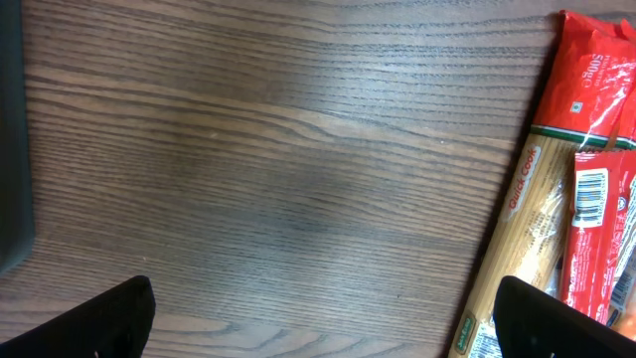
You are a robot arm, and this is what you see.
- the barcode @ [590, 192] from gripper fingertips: 0.170 metres
